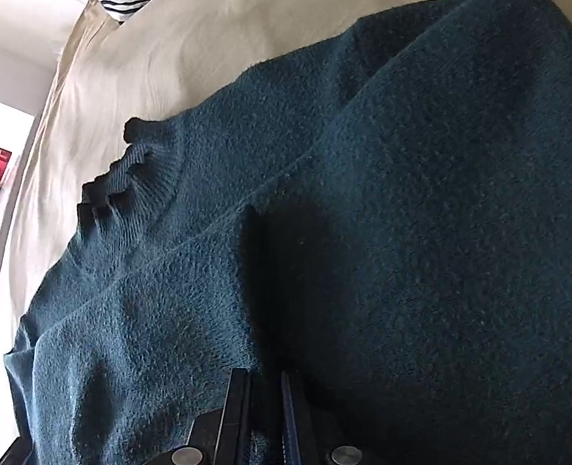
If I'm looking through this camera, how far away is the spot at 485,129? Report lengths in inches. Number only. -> 4.2
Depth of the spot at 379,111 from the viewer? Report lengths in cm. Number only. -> 13.1
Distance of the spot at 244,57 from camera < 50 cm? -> yes
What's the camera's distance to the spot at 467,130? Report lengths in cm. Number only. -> 10.9
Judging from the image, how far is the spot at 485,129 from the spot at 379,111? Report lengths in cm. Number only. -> 3.9
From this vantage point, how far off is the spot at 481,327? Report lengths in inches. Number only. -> 3.6
